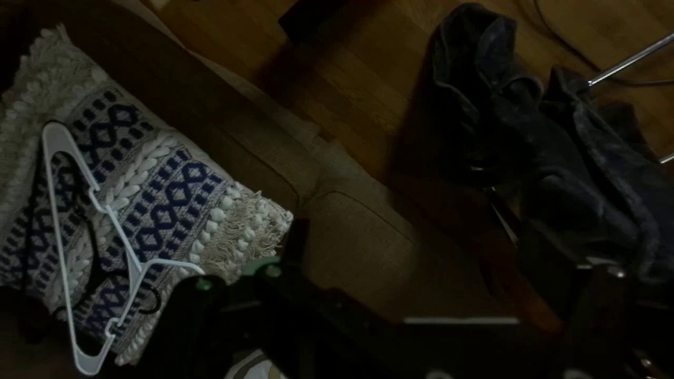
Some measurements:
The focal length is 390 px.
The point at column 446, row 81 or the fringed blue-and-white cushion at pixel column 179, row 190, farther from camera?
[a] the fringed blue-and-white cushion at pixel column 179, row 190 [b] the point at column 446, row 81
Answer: [b] the point at column 446, row 81
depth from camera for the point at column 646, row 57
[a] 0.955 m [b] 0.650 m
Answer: [a] 0.955 m
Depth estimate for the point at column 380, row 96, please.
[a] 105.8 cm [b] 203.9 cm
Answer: [a] 105.8 cm
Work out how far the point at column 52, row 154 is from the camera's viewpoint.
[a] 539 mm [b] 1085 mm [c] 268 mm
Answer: [a] 539 mm
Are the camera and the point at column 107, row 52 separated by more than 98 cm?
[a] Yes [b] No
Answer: [b] No
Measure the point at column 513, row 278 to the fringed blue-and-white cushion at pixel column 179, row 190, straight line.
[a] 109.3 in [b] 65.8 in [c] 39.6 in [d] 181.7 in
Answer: [c] 39.6 in
